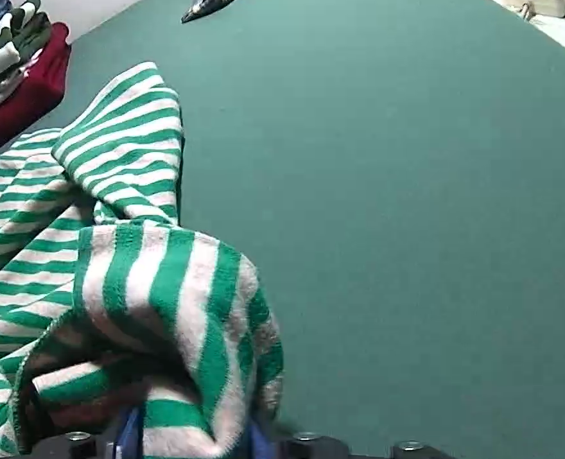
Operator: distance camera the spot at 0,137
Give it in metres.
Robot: 0.513 m
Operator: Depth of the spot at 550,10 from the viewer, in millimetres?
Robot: 503 mm
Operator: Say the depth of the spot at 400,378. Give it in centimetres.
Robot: 18.9 cm
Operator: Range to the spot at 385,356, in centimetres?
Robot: 19.8 cm
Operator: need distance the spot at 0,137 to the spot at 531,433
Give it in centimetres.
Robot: 60.1 cm
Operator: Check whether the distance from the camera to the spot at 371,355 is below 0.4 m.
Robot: yes
